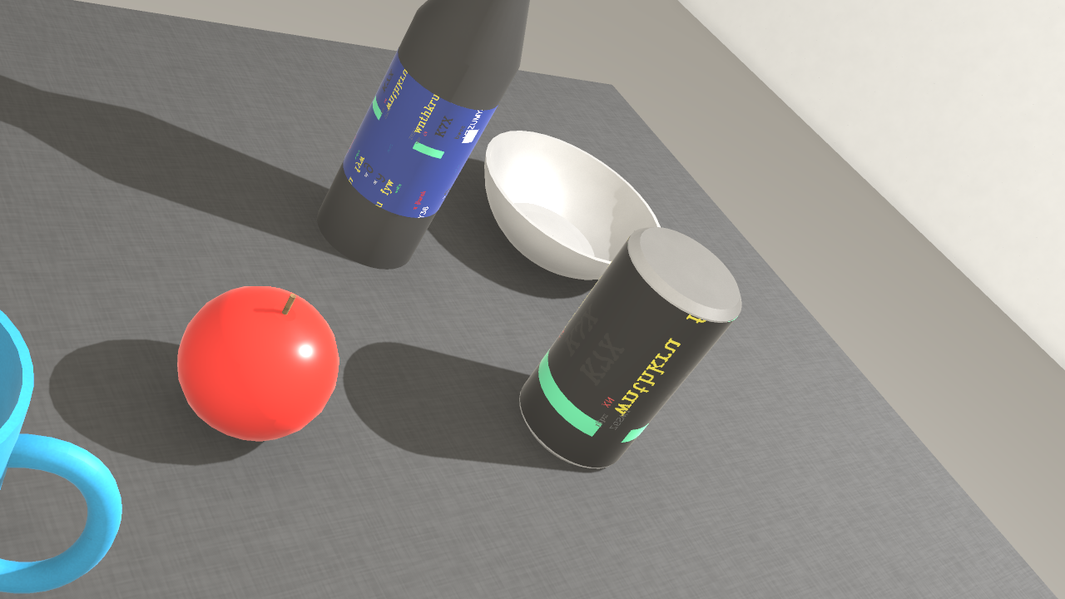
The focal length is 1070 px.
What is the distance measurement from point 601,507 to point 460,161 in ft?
0.65

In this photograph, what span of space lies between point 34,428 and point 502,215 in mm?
316

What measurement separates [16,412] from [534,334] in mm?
371

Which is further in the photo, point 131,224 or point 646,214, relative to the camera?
point 646,214

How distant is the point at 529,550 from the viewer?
1.667 feet

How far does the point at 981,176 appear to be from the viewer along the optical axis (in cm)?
355.7

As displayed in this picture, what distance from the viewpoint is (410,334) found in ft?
1.91

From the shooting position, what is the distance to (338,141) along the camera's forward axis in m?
0.69

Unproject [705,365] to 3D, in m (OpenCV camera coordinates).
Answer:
(0.114, 0.044, 0.709)

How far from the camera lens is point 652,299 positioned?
1.655 feet

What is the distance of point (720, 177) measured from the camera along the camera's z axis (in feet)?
10.48

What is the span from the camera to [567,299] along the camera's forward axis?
68.5cm

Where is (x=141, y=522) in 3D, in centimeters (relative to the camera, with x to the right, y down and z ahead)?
(-15.2, 8.7, 41.7)

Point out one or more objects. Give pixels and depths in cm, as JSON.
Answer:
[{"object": "can", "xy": [629, 347], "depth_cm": 51.9}]

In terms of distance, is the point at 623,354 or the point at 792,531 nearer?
the point at 623,354

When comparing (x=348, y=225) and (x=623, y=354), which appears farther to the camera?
(x=348, y=225)

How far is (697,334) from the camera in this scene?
512 millimetres

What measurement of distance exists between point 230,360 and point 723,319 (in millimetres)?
228
